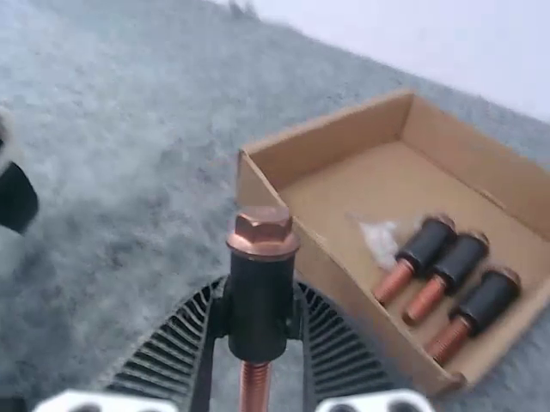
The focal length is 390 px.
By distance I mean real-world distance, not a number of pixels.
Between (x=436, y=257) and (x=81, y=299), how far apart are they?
0.19 m

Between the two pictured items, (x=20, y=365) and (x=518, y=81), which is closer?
(x=20, y=365)

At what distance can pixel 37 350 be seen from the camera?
0.17m

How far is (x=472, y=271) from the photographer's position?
225mm

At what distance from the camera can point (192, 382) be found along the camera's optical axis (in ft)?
0.27

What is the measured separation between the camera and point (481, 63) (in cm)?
40.7

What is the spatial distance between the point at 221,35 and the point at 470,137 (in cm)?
31.5

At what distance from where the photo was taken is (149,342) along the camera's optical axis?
0.09m

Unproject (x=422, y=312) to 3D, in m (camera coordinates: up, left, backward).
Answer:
(-0.056, -0.074, -0.207)

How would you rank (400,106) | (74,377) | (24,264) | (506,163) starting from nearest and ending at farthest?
(74,377), (24,264), (506,163), (400,106)

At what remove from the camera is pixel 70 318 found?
0.18 m

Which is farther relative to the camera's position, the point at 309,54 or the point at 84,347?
the point at 309,54

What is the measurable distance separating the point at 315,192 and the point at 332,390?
197mm

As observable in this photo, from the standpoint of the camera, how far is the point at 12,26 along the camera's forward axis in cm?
42.2

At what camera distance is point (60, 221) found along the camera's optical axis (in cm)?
22.6

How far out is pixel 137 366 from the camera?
84mm

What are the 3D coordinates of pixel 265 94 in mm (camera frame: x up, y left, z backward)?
(108, 17, -374)

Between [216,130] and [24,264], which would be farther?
[216,130]

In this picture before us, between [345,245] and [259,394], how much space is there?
12.8 centimetres

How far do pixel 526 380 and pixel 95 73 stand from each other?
0.40 meters

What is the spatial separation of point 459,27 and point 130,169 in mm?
355

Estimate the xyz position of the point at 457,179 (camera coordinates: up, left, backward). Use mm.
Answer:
(21, -134, -298)

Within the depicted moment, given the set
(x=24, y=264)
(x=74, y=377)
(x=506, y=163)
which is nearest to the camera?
(x=74, y=377)
